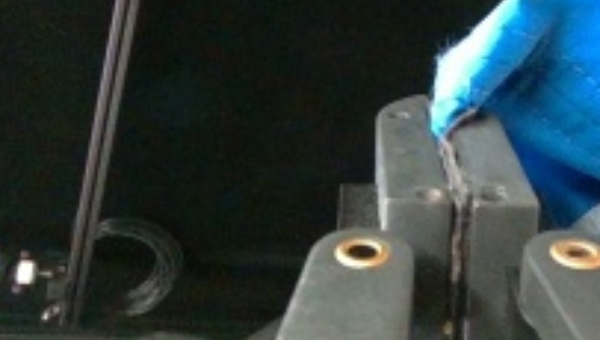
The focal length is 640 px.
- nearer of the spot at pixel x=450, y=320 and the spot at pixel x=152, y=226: the spot at pixel x=450, y=320
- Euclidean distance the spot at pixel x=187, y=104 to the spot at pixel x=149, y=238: 0.32 metres
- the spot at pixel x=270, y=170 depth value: 1.44 metres
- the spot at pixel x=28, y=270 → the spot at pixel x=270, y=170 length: 0.53 metres
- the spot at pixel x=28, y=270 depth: 1.42 metres
